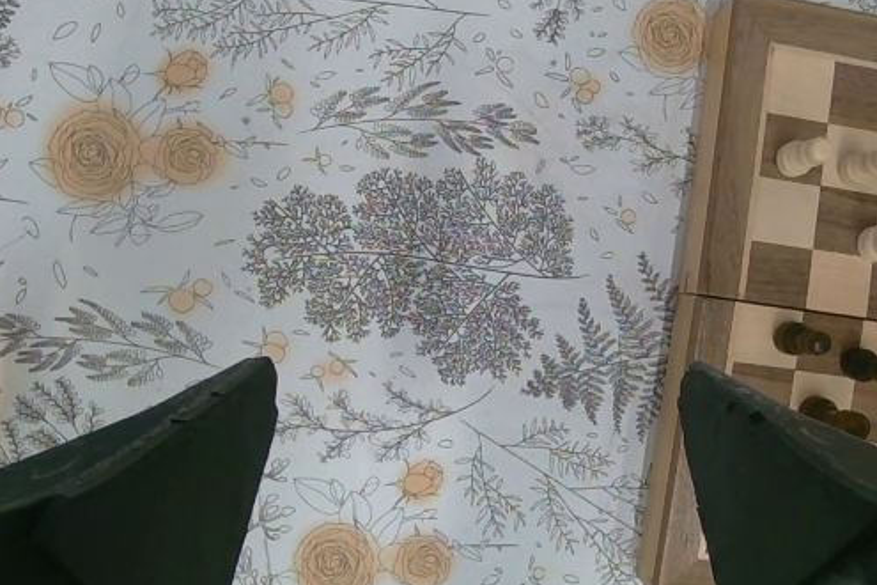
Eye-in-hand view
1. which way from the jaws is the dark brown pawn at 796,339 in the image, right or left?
right
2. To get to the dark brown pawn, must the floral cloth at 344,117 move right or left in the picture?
right
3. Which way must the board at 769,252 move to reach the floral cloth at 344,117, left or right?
left
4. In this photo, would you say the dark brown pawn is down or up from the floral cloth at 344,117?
down
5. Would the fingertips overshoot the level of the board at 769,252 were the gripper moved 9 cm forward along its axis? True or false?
false
